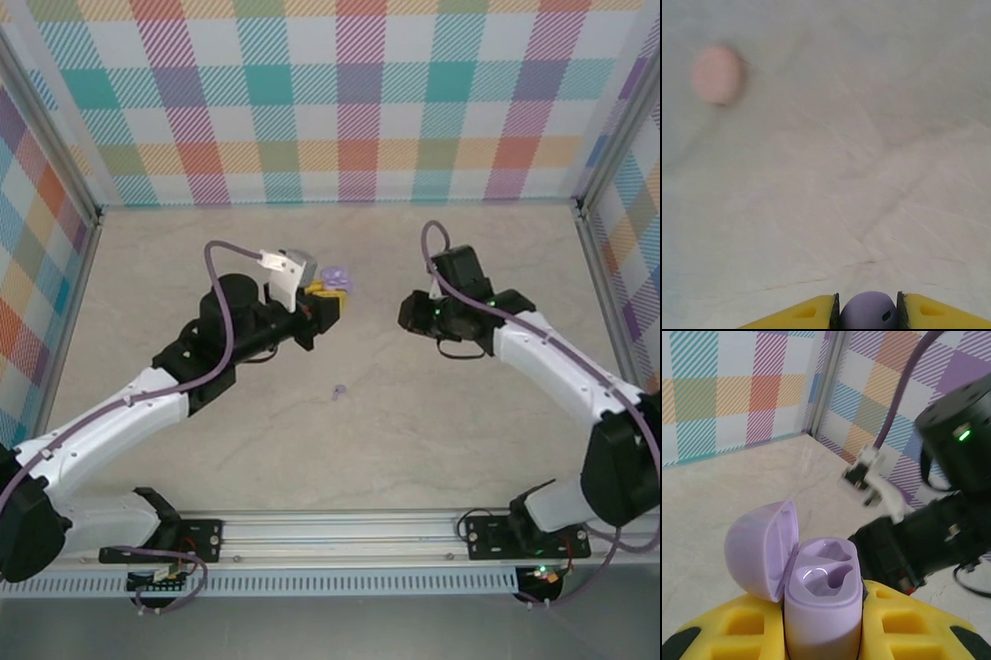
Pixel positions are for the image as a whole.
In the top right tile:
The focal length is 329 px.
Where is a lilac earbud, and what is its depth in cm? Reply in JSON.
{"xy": [868, 322], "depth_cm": 8.3}
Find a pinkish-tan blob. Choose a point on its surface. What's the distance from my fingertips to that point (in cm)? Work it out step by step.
Where the fingertips would meet: pixel (867, 312), depth: about 9.3 cm
Pinkish-tan blob: pixel (716, 73), depth: about 26.8 cm
Ahead = object depth - fingertip depth = 26.8 - 9.3 = 17.5 cm
Right of the fingertips: about -12.1 cm
Down from the fingertips: about -13.0 cm
Straight-line distance = sqrt(ahead^2 + right^2 + down^2) = sqrt(17.5^2 + (-12.1)^2 + (-13.0)^2) = 24.9 cm
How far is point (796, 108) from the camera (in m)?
0.26
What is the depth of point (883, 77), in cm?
22.5
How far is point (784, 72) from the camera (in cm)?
26.1
